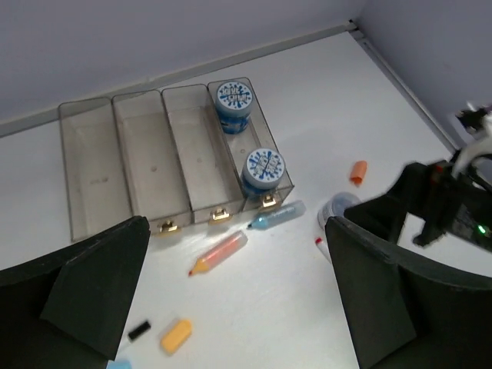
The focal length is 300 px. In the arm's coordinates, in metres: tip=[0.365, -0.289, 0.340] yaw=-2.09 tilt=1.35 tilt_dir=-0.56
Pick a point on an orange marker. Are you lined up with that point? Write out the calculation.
Orange marker: at (229, 245)
Spot straight below the gripper: (211, 298)
Gap right in the image ≈ 0.024 m
Gap up in the image ≈ 0.076 m
Image right, in the arm's axes = (cos(yaw), sin(yaw)) = (cos(-2.09), sin(-2.09)) = (-0.496, -0.868)
Image up, in the arm's axes = (-sin(yaw), cos(yaw)) = (0.868, -0.496)
Move = gap right * image right + gap up * image up = 0.024 * (-0.496, -0.868) + 0.076 * (0.868, -0.496) = (0.054, -0.059) m
Goal = tip + move = (0.365, -0.289) + (0.054, -0.059) = (0.419, -0.348) m
Distance to move = sqrt(0.054^2 + (-0.059)^2) = 0.080 m
Lined up (within 0.02 m)? 0.080 >= 0.02, so no
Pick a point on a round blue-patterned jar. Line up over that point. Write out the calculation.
Round blue-patterned jar: at (234, 95)
Spot straight below the gripper: (211, 298)
Gap right in the image ≈ 0.023 m
Gap up in the image ≈ 0.311 m
Image right, in the arm's axes = (cos(yaw), sin(yaw)) = (cos(-2.09), sin(-2.09)) = (-0.496, -0.868)
Image up, in the arm's axes = (-sin(yaw), cos(yaw)) = (0.868, -0.496)
Move = gap right * image right + gap up * image up = 0.023 * (-0.496, -0.868) + 0.311 * (0.868, -0.496) = (0.259, -0.174) m
Goal = tip + move = (0.365, -0.289) + (0.259, -0.174) = (0.624, -0.463) m
Distance to move = sqrt(0.259^2 + (-0.174)^2) = 0.312 m
Lined up before the move (within 0.02 m)? 0.312 >= 0.02, so no
